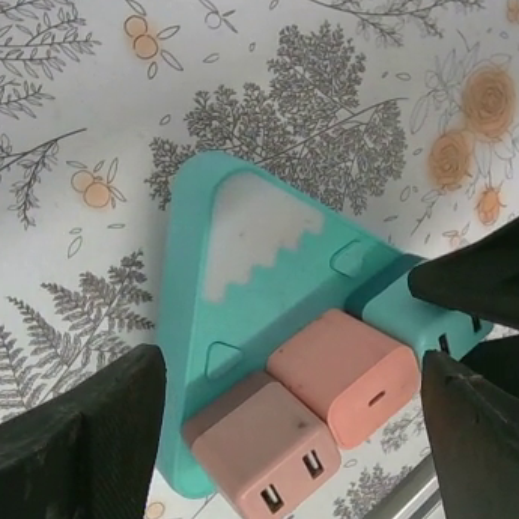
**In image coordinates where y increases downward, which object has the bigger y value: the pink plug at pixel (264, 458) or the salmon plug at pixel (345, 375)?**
the pink plug

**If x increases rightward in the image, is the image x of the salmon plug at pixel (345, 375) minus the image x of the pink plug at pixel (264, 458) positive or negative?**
positive

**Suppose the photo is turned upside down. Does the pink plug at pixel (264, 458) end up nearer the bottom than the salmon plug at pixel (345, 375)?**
no

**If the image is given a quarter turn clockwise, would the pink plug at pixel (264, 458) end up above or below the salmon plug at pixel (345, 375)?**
above

